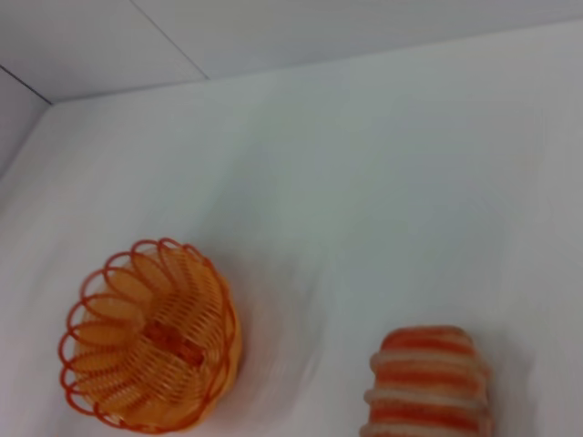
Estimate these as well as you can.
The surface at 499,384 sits 0.29 meters from the camera.
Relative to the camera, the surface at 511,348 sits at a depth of 0.29 meters.
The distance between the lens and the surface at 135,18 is 0.55 meters.
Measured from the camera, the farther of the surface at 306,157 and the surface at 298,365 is the surface at 306,157.
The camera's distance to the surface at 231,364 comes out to 0.37 meters.
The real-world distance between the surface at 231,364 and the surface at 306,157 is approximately 0.19 meters.
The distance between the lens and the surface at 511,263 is 0.32 meters.
